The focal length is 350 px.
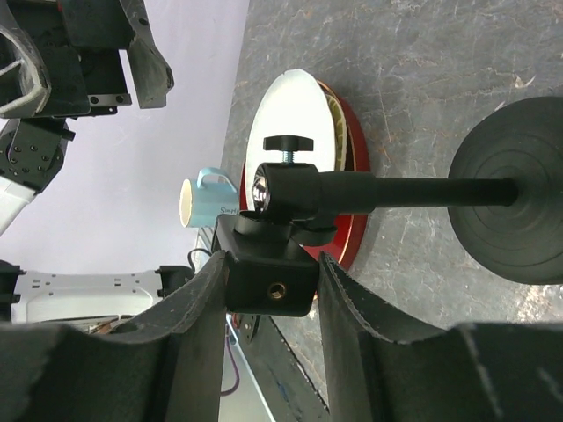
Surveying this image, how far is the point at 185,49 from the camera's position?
72.2cm

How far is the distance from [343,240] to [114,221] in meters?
0.643

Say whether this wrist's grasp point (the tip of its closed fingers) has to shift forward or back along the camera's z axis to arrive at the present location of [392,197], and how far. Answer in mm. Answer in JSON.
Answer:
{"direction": "forward", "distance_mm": 24}

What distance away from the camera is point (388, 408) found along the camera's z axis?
51mm

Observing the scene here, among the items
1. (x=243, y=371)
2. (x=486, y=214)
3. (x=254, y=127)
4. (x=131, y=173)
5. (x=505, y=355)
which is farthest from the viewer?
(x=131, y=173)

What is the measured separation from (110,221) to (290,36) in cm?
57.9

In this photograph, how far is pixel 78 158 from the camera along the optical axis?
2.360ft

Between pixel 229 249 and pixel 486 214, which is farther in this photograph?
pixel 486 214

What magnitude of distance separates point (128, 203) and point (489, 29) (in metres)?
0.760

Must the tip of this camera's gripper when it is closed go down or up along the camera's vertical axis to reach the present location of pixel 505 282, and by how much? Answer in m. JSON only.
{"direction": "down", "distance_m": 0.028}

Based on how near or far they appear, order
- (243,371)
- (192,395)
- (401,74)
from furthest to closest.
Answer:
(243,371) > (401,74) > (192,395)

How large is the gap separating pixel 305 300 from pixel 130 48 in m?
0.250

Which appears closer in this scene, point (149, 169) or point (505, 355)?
point (505, 355)

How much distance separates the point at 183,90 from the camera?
75.4 cm

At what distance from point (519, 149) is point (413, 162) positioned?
0.103 m

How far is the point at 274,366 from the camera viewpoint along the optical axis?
511 mm

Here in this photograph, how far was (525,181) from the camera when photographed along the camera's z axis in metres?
0.202

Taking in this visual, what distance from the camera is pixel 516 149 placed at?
208 millimetres

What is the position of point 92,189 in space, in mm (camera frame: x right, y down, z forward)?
(-414, -50, 756)

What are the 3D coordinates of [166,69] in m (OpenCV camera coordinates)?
(-0.078, -0.099, 0.237)

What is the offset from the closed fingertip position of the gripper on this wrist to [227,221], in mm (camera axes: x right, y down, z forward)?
(-24, -16, 18)

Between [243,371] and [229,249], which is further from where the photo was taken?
[243,371]

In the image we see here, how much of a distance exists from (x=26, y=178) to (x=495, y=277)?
1.427 ft

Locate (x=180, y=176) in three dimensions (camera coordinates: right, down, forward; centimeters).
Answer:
(-23.9, -8.6, 83.0)

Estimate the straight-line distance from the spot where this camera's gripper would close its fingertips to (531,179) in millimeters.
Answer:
162

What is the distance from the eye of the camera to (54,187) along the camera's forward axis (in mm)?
721

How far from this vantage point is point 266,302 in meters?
0.130
